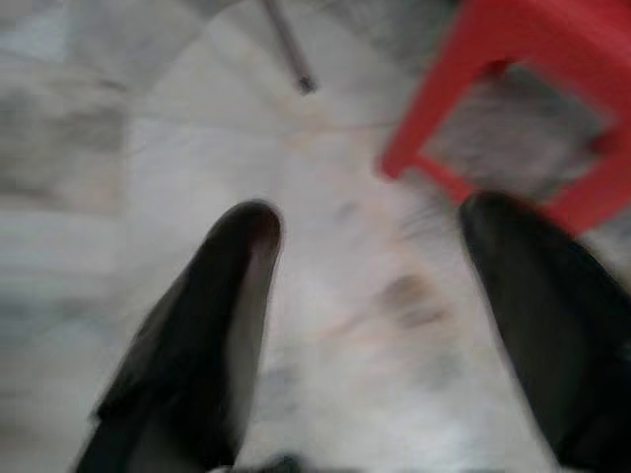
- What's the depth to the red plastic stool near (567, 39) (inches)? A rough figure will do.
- Along the camera's viewing axis, the red plastic stool near (567, 39) is 13 inches out.
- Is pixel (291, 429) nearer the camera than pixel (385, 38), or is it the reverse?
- Of pixel (385, 38) and pixel (291, 429), the one nearer the lens is pixel (291, 429).
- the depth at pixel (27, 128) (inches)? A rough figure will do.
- In this image, the depth of pixel (27, 128) is roughly 33 inches.
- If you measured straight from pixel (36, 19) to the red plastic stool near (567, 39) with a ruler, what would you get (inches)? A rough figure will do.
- A straight line from pixel (36, 19) to the red plastic stool near (567, 39) would be 42 inches long.
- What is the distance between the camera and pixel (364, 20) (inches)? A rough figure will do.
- The camera depth at pixel (364, 20) is 34 inches.
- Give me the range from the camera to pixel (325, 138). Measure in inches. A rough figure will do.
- In camera coordinates, pixel (325, 138) has a depth of 32 inches.
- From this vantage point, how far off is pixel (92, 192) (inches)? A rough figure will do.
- From the lens, pixel (92, 192) is about 32 inches away.
